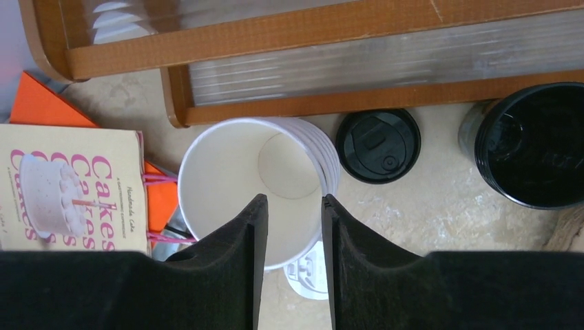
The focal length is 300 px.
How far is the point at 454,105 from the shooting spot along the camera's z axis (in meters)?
0.309

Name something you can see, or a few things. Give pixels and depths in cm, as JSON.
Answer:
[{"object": "wooden rack", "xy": [310, 35], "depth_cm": 17.3}]

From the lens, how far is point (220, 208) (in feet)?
0.651

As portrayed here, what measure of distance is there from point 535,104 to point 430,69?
0.099 metres

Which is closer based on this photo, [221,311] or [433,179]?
[221,311]

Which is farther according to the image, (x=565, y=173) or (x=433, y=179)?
(x=433, y=179)

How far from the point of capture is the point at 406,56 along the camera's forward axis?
30.8 centimetres

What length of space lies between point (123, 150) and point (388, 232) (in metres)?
0.331

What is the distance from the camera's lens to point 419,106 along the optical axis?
0.296 meters

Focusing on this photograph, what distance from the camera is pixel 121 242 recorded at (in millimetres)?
389

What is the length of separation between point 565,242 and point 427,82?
0.193 m

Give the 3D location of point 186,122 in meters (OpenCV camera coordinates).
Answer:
(-0.127, -0.054, 0.342)

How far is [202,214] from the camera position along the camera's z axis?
0.185 meters

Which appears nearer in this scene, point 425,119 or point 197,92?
point 425,119

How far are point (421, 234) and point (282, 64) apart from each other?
25.1 cm

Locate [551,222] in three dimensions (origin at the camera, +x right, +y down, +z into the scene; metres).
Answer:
(0.271, 0.056, 0.316)

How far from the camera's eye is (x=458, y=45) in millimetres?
297

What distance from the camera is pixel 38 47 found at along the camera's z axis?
19.1cm
